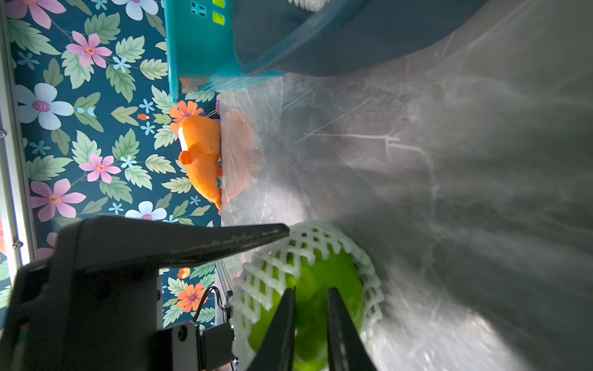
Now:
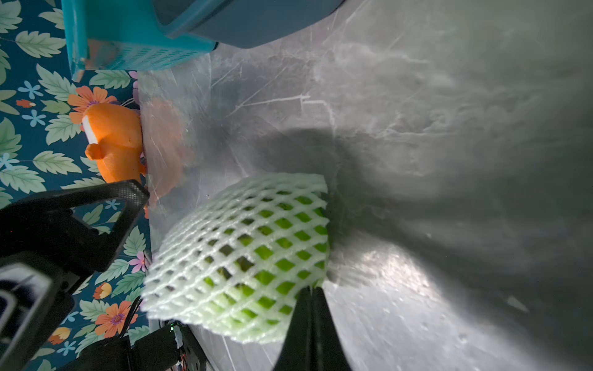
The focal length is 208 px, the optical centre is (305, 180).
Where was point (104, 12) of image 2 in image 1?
[193, 56]
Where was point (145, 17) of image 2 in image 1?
[227, 53]
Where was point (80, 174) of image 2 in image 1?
[174, 173]
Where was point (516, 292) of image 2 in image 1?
out of view
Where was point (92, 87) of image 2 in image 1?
[186, 101]
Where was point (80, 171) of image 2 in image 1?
[174, 171]
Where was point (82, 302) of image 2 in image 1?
[169, 279]
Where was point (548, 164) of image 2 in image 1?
out of view
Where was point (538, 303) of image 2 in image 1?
out of view
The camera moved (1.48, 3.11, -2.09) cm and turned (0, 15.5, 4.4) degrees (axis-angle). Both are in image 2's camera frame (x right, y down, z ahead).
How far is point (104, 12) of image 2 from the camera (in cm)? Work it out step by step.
Match in image 1: (193, 56)
Lens distortion: small, but non-square pixels can throw off triangulation
Estimated depth ≈ 13.7 cm
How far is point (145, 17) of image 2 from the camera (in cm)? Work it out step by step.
Match in image 1: (227, 53)
Lens distortion: small, but non-square pixels can throw off triangulation
Estimated depth ≈ 15.8 cm
